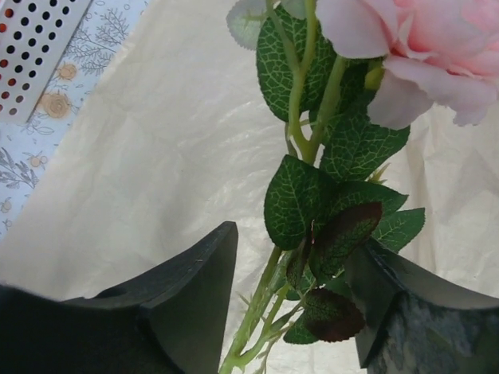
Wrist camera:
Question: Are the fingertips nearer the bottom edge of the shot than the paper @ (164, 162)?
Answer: Yes.

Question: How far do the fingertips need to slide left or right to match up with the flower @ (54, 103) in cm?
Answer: Left 25.9 cm.

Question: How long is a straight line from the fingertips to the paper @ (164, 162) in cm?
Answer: About 24.8 cm.

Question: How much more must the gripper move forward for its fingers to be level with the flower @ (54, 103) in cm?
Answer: About 22.9 cm.

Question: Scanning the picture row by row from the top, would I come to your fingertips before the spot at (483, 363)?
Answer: Yes.

